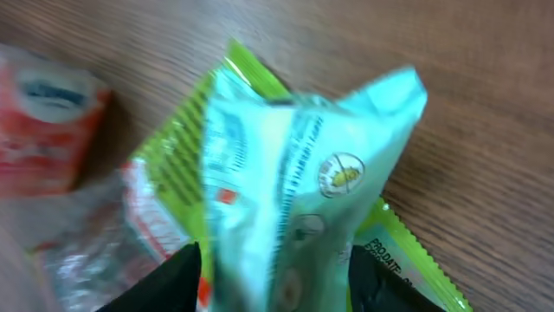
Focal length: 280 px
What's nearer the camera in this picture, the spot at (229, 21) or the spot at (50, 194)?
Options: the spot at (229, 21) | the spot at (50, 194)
the spot at (229, 21)
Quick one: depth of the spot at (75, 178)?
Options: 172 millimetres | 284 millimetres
172 millimetres
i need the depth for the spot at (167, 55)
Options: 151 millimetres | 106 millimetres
151 millimetres
